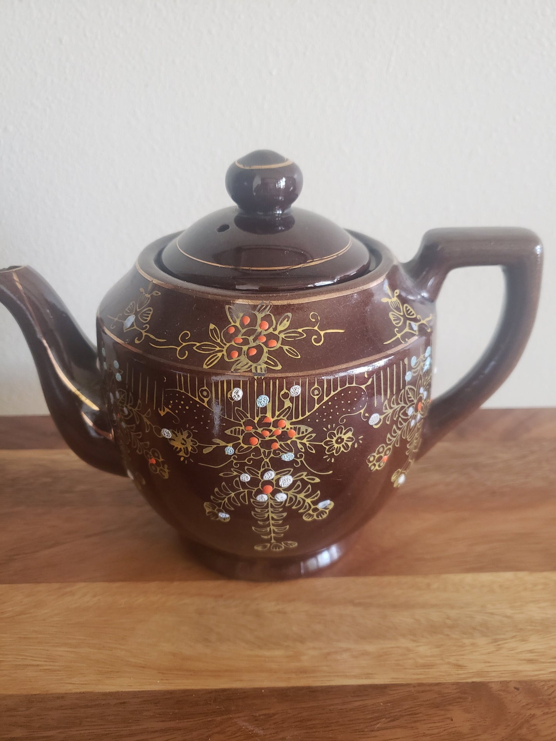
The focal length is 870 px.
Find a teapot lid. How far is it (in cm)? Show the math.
Position in the image: (264, 235)
Edges: (174, 237), (371, 253)
Size in the image = √((371 − 174)² + (253 − 237)²) = 198 px
True size ≈ 7.8 cm
Distance from the camera = focal length × true size ÷ size in the image = 870 × 7.8 ÷ 198 = 34.3 cm
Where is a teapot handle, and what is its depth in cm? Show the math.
Position in the image: (513, 314)
Edges: (419, 456), (493, 227)
Size in the image = √((493 − 419)² + (456 − 227)²) = 241 px
True size ≈ 10.1 cm
Distance from the camera = focal length × true size ÷ size in the image = 870 × 10.1 ÷ 241 = 36.5 cm
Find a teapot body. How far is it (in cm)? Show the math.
Position in the image: (266, 407)
Edges: (106, 401), (426, 413)
Size in the image = √((426 − 106)² + (413 − 401)²) = 320 px
True size ≈ 12.1 cm
Distance from the camera = focal length × true size ÷ size in the image = 870 × 12.1 ÷ 320 = 32.9 cm
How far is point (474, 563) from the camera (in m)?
0.401
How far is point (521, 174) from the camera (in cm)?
49.3
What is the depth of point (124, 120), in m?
0.459
